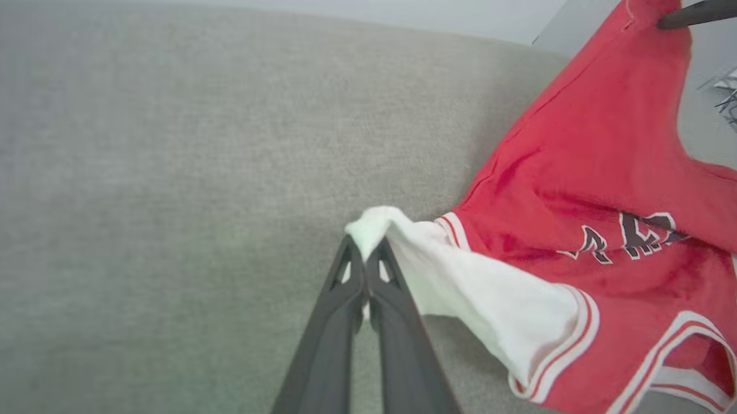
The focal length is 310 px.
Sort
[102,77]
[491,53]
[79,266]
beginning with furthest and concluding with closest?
[491,53], [102,77], [79,266]

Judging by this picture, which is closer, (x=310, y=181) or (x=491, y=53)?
(x=310, y=181)

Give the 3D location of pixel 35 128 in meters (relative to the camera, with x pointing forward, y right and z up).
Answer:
(0.169, -0.194, 0.045)

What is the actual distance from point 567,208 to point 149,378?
269 millimetres

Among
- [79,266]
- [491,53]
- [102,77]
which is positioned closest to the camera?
[79,266]

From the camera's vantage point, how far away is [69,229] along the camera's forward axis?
151 millimetres

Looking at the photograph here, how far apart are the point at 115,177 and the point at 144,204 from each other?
0.98 inches

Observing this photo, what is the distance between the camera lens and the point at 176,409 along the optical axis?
0.134 metres

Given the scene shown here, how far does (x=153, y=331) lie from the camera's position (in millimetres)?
142

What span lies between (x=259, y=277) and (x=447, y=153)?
0.513 feet

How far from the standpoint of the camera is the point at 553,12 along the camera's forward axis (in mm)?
515

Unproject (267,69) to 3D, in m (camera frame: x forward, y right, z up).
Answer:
(0.229, -0.077, 0.104)

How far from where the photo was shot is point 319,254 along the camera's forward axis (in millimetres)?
175

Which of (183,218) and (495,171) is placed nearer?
(183,218)

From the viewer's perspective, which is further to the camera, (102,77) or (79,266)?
(102,77)

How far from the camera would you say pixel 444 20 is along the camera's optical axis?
499 millimetres

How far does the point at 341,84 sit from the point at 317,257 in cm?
14.0

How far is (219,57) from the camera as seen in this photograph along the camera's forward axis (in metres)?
0.223

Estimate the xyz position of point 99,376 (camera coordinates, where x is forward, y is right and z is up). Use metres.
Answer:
(0.131, -0.116, -0.073)

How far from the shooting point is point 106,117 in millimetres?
181

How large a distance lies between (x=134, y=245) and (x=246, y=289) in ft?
0.200

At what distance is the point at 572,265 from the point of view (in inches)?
8.28

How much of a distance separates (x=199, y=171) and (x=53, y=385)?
0.115m
